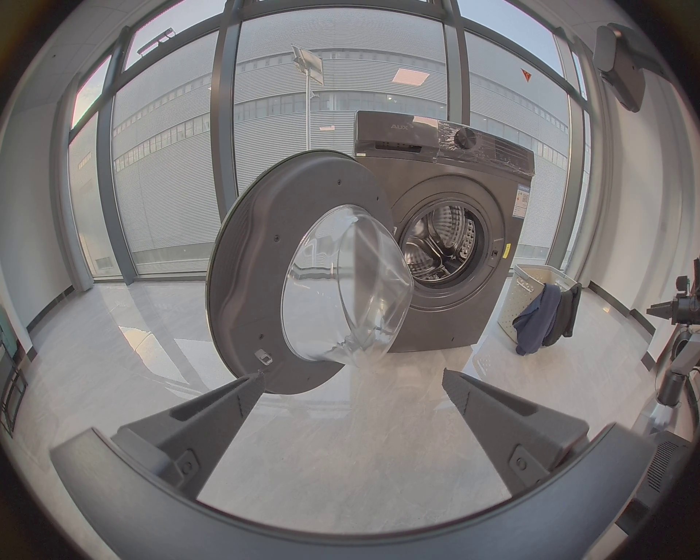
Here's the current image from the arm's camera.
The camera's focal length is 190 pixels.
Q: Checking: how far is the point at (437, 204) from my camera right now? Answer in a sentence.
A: Looking through the camera, the point at (437, 204) is about 48.4 centimeters away.
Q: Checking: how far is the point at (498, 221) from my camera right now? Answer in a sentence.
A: Looking through the camera, the point at (498, 221) is about 50.2 centimeters away.
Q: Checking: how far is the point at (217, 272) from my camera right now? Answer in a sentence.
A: Looking through the camera, the point at (217, 272) is about 17.3 centimeters away.
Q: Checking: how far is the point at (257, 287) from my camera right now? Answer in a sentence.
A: Looking through the camera, the point at (257, 287) is about 19.9 centimeters away.
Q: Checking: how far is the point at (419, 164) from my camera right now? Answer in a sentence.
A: Looking through the camera, the point at (419, 164) is about 43.0 centimeters away.
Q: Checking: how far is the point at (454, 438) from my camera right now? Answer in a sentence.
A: Looking through the camera, the point at (454, 438) is about 43.9 centimeters away.
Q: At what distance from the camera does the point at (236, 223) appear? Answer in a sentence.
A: The point at (236, 223) lies at roughly 17.3 centimeters from the camera.
